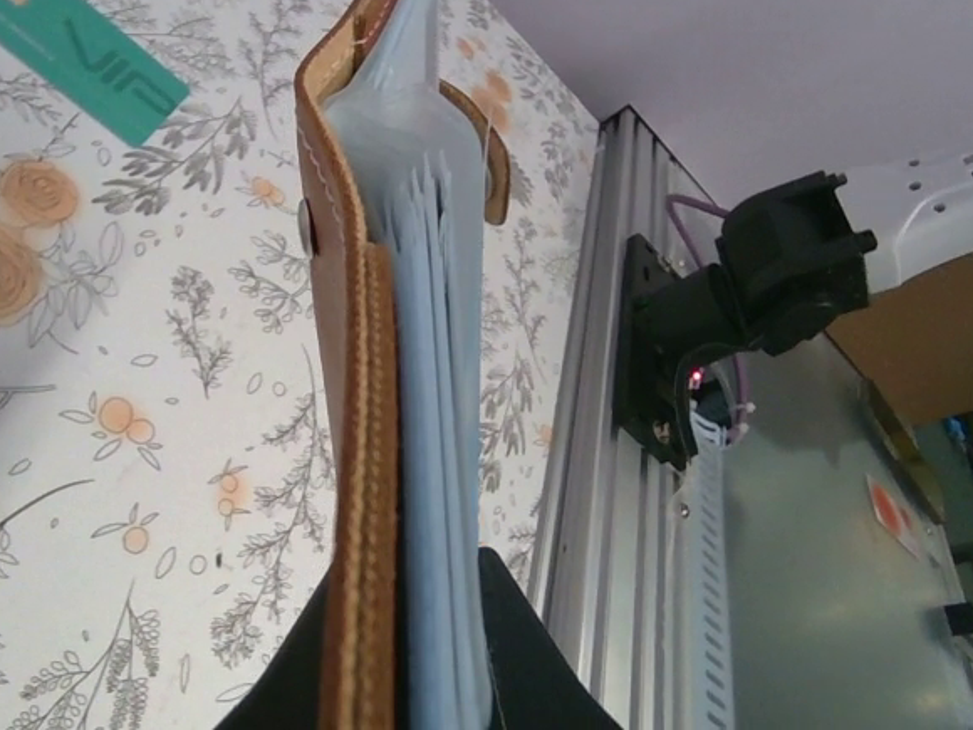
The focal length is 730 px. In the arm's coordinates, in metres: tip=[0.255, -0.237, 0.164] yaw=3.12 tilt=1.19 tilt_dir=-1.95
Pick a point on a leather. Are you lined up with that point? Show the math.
Leather: pixel (366, 557)
Where the gripper would land if it went straight down: (47, 715)
Error right in the image ≈ -0.027 m (as if seen from straight overhead; perspective puts the point's pixel right of the landing spot)
Error up in the image ≈ -0.008 m (as if seen from straight overhead; perspective puts the point's pixel above the landing spot)
Image right, in the arm's axes = (cos(yaw), sin(yaw)) = (cos(3.12), sin(3.12)) = (-1.000, 0.022)
Image up, in the arm's axes = (-sin(yaw), cos(yaw)) = (-0.022, -1.000)
Move = error right × image right + error up × image up = -0.027 × (-1.000, 0.022) + (-0.008) × (-0.022, -1.000) = (0.027, 0.007) m
Goal = tip + move = (0.255, -0.237) + (0.027, 0.007) = (0.282, -0.230) m
Length of the move = √(0.027² + 0.007²) = 0.028 m
Lined up (within 0.02 m)? 0.028 ≥ 0.02, so no
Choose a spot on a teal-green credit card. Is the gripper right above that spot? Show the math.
Teal-green credit card: pixel (20, 4)
Where the gripper would land if it went straight down: (47, 715)
Error right in the image ≈ -0.082 m
Error up in the image ≈ 0.250 m
Image right, in the arm's axes = (cos(yaw), sin(yaw)) = (cos(3.12), sin(3.12)) = (-1.000, 0.022)
Image up, in the arm's axes = (-sin(yaw), cos(yaw)) = (-0.022, -1.000)
Move = error right × image right + error up × image up = -0.082 × (-1.000, 0.022) + 0.250 × (-0.022, -1.000) = (0.076, -0.252) m
Goal = tip + move = (0.255, -0.237) + (0.076, -0.252) = (0.331, -0.489) m
Length of the move = √(0.076² + (-0.252)²) = 0.263 m
Lined up (within 0.02 m)? 0.263 ≥ 0.02, so no
